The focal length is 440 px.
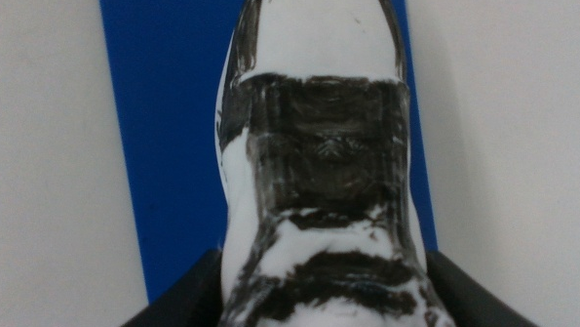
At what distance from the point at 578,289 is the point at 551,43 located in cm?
9.7

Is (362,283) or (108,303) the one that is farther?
(108,303)

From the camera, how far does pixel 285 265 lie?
0.090m

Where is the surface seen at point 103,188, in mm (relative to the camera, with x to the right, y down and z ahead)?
(-63, 9, 152)

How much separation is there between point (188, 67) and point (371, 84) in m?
0.073

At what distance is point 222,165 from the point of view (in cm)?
12.5

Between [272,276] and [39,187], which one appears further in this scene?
[39,187]

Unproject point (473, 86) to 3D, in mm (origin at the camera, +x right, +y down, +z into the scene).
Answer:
(70, -29, 168)

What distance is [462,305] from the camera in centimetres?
8.7

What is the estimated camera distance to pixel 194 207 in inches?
6.16

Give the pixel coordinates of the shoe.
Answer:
(318, 164)

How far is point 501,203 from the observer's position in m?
0.169

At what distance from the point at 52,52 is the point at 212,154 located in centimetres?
6.2

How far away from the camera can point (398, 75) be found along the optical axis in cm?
15.8

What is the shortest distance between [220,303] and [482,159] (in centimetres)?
11.6

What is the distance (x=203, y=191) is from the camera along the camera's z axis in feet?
0.515

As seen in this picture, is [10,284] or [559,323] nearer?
[10,284]

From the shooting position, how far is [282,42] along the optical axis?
11.0 centimetres

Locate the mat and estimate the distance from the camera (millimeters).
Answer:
(172, 135), 155 millimeters
